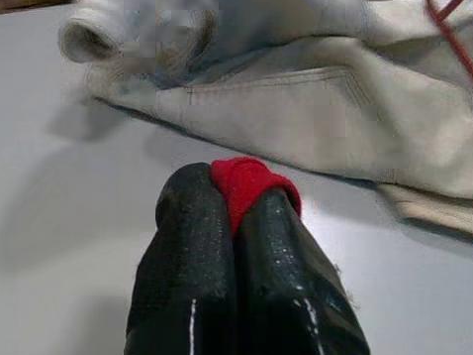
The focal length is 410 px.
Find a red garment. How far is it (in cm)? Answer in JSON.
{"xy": [240, 177], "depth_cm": 7.5}
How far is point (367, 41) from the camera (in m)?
0.295
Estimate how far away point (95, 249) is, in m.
0.254
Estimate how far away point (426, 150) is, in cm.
27.0
